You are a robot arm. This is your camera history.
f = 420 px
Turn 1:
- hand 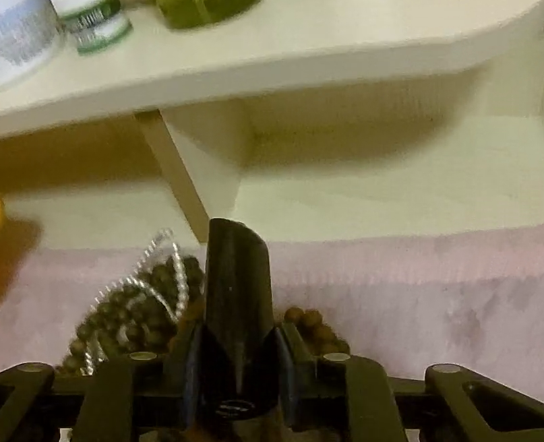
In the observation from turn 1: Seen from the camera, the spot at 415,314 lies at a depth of 16.1 cm.
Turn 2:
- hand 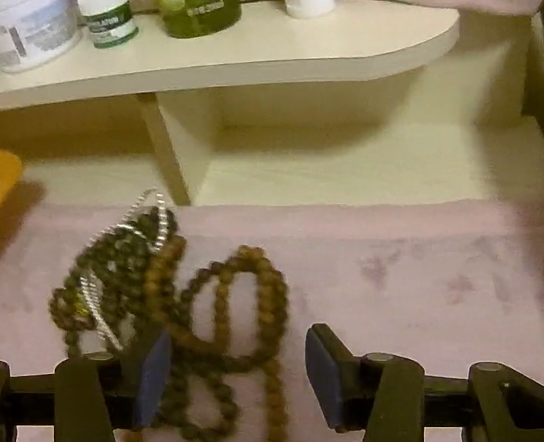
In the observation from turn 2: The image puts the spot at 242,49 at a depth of 21.9 cm.
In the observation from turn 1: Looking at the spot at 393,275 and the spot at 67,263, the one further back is the spot at 67,263.
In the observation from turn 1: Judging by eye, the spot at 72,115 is 17.1 cm from the camera.
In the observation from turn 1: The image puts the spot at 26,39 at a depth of 18.4 cm.
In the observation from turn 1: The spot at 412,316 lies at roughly 16.1 cm from the camera.
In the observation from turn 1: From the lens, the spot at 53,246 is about 23.9 cm away.
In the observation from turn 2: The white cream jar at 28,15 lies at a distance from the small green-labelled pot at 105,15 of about 5.1 cm.
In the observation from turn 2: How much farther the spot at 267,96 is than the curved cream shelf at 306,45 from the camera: 9.8 cm.
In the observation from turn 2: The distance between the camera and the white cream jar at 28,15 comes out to 22.8 cm.
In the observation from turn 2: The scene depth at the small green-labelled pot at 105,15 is 23.8 cm.
